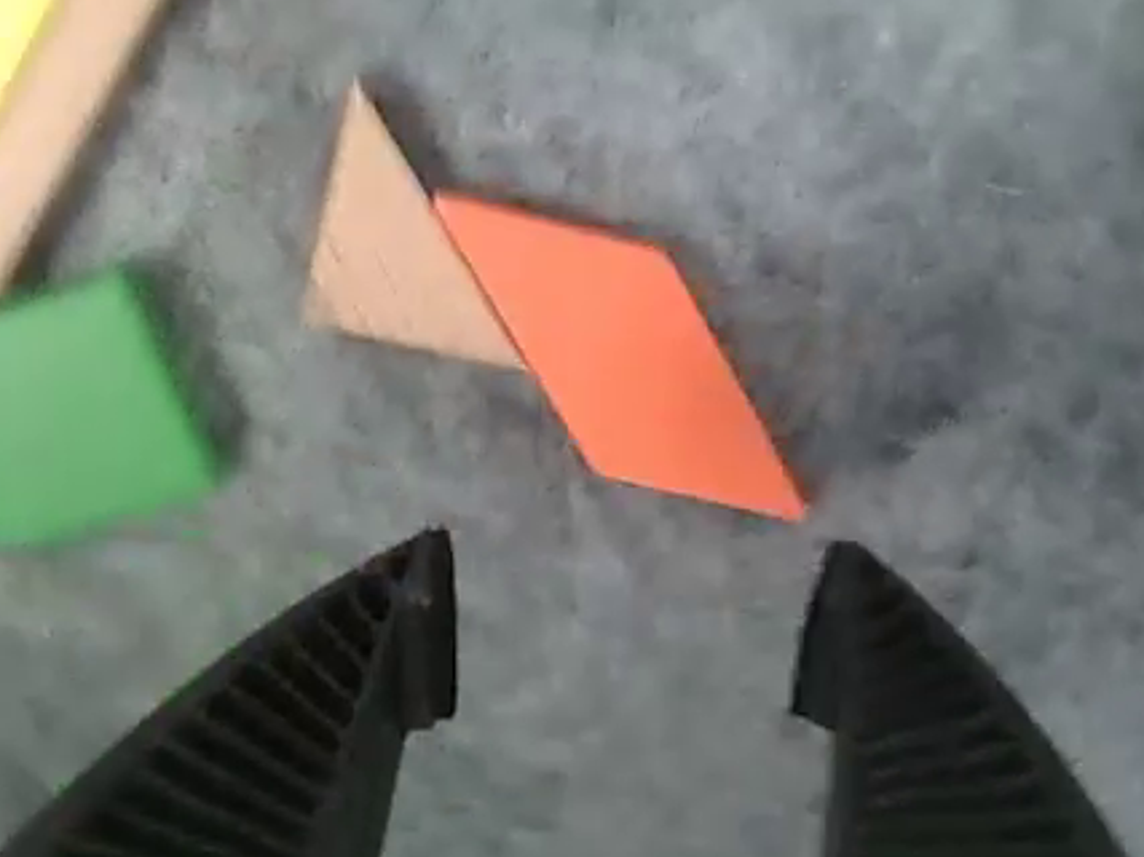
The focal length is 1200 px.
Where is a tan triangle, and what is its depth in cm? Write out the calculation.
Pixel: (387, 250)
Edges: (305, 302), (440, 224)
Size in the image = sqrt((440 - 305)^2 + (302 - 224)^2) = 156 px
Real size ≈ 2.2 cm
Distance from the camera = focal length * real size / size in the image = 1200 * 2.2 / 156 = 16.9 cm
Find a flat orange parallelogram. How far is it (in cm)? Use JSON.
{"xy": [620, 354], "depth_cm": 17.5}
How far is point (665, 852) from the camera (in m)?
0.214
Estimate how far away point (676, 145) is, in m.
0.175
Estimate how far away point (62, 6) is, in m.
0.153
